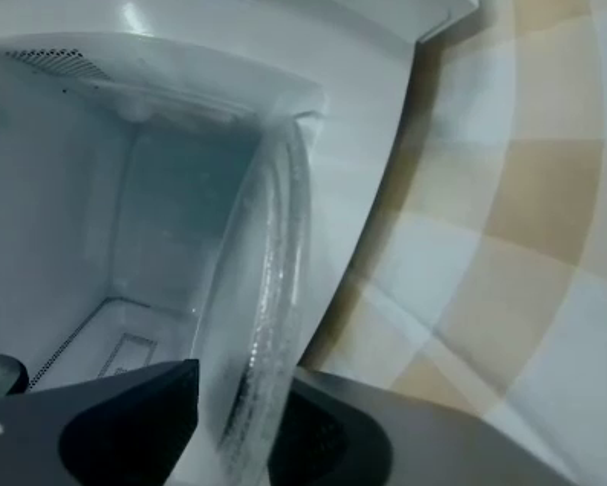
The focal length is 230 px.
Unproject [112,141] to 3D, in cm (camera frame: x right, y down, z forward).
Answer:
(-22.3, -13.1, 20.4)

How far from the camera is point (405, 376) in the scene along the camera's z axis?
78 mm

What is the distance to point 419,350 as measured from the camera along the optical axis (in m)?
0.078

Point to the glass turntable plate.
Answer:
[262, 307]

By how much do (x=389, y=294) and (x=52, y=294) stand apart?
0.306 metres

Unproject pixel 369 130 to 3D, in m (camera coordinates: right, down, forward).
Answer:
(0.026, -0.042, 0.086)

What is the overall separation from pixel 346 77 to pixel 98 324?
14.94 inches

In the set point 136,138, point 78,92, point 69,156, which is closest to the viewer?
point 78,92

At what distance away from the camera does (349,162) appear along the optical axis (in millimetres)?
87

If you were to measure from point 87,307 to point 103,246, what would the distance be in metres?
0.095

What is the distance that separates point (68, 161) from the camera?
13.8 cm

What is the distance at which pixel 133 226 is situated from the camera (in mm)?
275

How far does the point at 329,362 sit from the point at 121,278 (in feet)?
1.129

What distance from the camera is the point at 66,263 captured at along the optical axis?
0.575ft

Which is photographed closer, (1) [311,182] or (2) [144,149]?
(1) [311,182]

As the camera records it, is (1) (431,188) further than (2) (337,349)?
No

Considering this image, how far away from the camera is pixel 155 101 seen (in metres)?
0.126

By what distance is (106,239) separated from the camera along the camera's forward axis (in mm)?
253
